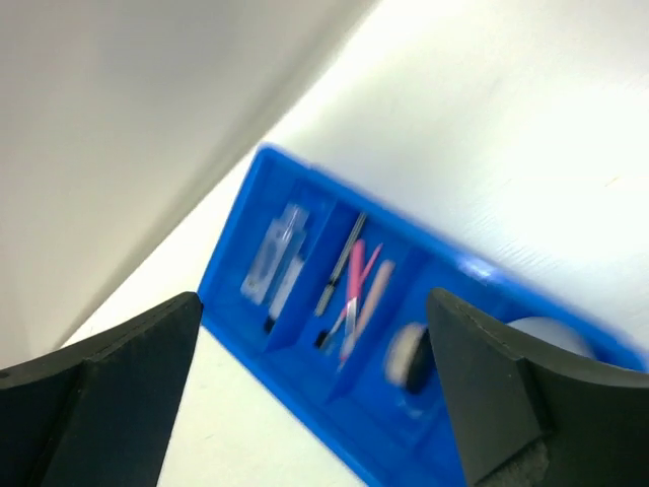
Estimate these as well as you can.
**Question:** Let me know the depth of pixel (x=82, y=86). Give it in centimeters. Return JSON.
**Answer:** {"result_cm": 34.5}

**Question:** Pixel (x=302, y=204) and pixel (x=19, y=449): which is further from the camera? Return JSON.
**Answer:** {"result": "pixel (x=302, y=204)"}

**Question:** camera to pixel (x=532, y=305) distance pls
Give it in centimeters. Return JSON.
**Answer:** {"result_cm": 25.8}

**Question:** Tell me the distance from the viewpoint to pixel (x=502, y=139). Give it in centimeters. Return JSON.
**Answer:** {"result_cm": 35.1}

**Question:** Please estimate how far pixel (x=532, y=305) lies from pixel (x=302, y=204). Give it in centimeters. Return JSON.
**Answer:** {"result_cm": 26.2}

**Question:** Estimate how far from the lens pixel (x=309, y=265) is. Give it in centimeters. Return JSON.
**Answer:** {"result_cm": 38.6}

